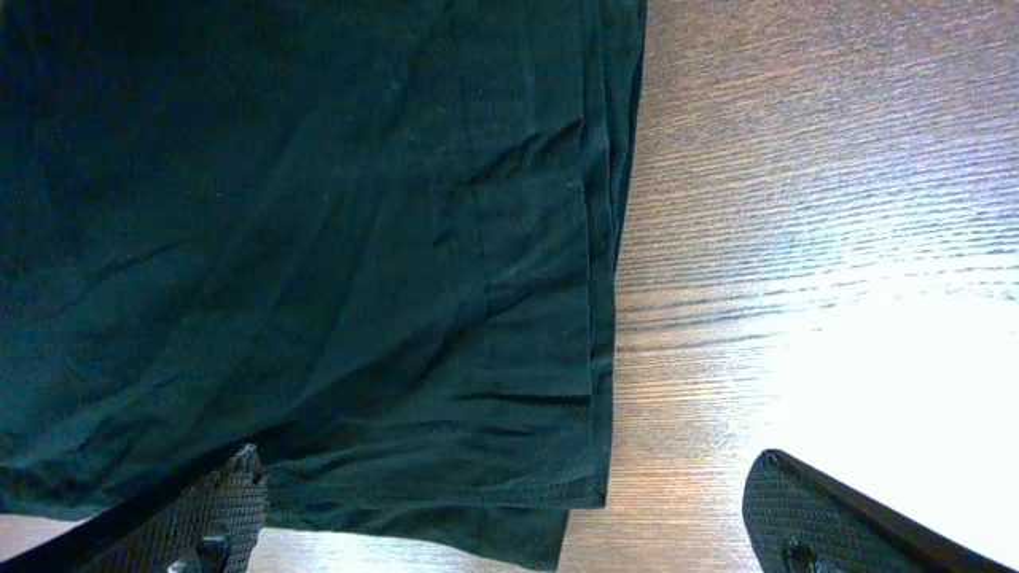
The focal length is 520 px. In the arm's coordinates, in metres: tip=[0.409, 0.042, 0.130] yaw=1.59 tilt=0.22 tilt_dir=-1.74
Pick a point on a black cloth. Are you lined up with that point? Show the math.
Black cloth: at (316, 175)
Going straight down, the gripper lands at: (577, 245)
Offset right in the picture ≈ -0.122 m
Offset up in the picture ≈ 0.024 m
Picture right, in the arm's axes = (cos(yaw), sin(yaw)) = (cos(1.59), sin(1.59)) = (-0.019, 1.000)
Picture up, in the arm's axes = (-sin(yaw), cos(yaw)) = (-1.000, -0.019)
Move = offset right * picture right + offset up * picture up = -0.122 * (-0.019, 1.000) + 0.024 * (-1.000, -0.019) = (-0.022, -0.122) m
Goal = tip + move = (0.409, 0.042) + (-0.022, -0.122) = (0.387, -0.080) m
Distance to move = sqrt((-0.022)^2 + (-0.122)^2) = 0.124 m
Lined up (within 0.02 m)? 0.124 >= 0.02, so no
